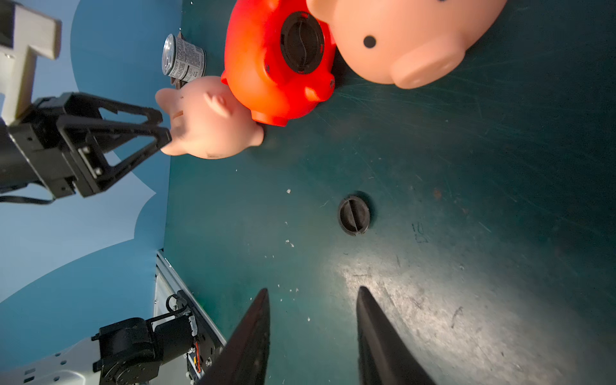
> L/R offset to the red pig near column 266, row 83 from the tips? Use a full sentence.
To line the gripper up with the red pig near column 266, row 83, it needs to move 3.8 centimeters left.
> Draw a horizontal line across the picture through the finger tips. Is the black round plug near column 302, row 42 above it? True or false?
True.
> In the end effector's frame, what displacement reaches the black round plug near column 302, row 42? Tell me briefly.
Go 0.7 centimeters left, 10.6 centimeters up and 15.9 centimeters forward.
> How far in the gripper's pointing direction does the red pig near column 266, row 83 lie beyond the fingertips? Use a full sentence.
The axial distance from the jaws to the red pig near column 266, row 83 is 14.6 centimeters.
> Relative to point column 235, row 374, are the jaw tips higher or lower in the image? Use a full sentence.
In the image, the jaw tips appear higher than point column 235, row 374.
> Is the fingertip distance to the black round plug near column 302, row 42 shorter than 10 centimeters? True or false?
false
